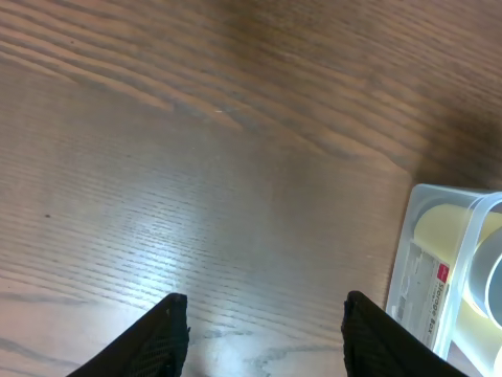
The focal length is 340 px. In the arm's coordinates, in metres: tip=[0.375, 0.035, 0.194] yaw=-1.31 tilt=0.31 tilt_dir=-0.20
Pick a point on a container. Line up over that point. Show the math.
Container: pixel (428, 283)
Where the gripper would land: (223, 186)
Offset right in the image ≈ 0.154 m
Offset up in the image ≈ -0.066 m
Image right, in the arm's axes = (cos(yaw), sin(yaw)) = (cos(-1.31), sin(-1.31)) = (0.258, -0.966)
Image up, in the arm's axes = (-sin(yaw), cos(yaw)) = (0.966, 0.258)
Move = offset right · image right + offset up · image up = 0.154 · (0.258, -0.966) + (-0.066) · (0.966, 0.258) = (-0.024, -0.166) m
New position = tip + move = (0.375, 0.035) + (-0.024, -0.166) = (0.351, -0.131) m
Length of the move = √((-0.024)² + (-0.166)²) = 0.168 m
Already lined up (within 0.02 m)? 0.168 ≥ 0.02, so no
